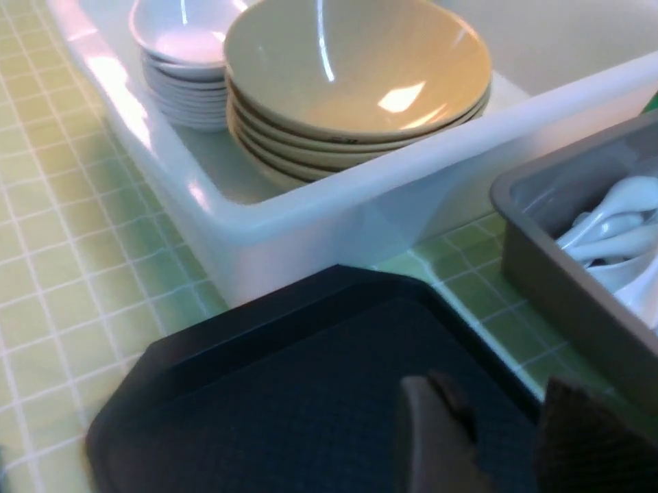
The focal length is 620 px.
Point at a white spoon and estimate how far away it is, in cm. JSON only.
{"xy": [636, 196], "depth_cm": 54.3}
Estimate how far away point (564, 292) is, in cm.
46.3
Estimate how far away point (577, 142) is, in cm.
51.8
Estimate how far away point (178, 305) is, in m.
0.53
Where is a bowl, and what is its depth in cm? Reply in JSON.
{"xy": [377, 64], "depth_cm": 59.1}
